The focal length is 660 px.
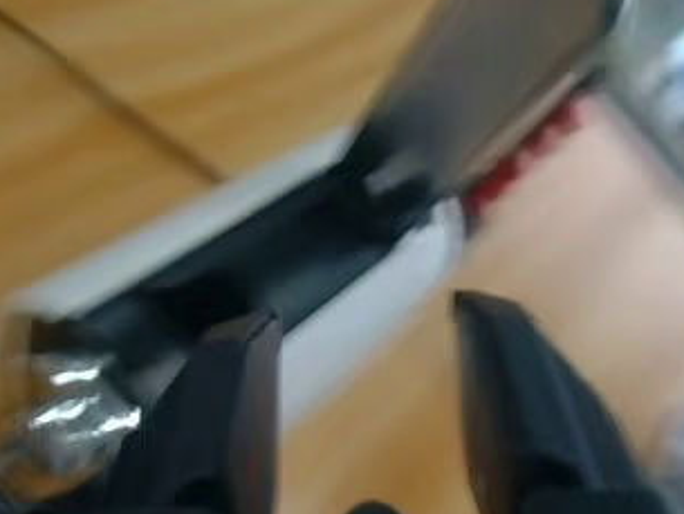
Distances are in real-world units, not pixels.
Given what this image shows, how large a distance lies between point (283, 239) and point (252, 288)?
27 millimetres

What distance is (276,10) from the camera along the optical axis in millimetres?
688

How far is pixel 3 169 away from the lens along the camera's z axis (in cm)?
46.3

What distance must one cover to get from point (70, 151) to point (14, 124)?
0.124ft

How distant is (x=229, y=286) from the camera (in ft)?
0.83

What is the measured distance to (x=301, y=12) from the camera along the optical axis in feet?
2.32

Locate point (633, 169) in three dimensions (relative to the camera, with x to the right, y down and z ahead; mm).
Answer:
(394, -117, 916)

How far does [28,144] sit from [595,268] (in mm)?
584

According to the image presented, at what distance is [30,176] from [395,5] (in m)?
0.48

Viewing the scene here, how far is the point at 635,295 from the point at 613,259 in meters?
0.05

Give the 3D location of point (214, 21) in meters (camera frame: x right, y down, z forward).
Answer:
(-0.112, -0.204, 0.634)

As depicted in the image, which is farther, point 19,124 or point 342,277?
point 19,124

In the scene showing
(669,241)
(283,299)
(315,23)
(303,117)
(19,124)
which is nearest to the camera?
(283,299)

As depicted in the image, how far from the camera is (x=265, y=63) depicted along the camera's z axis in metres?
0.64

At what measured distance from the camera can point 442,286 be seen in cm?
62.0

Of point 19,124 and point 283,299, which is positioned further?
point 19,124

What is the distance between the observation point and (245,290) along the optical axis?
255 mm

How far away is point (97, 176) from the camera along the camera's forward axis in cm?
49.6

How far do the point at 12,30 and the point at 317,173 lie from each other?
0.34 m

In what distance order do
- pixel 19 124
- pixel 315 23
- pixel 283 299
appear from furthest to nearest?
pixel 315 23 → pixel 19 124 → pixel 283 299

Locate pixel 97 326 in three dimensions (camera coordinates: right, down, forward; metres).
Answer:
(-0.084, 0.024, 0.232)

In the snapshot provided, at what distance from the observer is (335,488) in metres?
0.46

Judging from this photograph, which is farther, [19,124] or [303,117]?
[303,117]
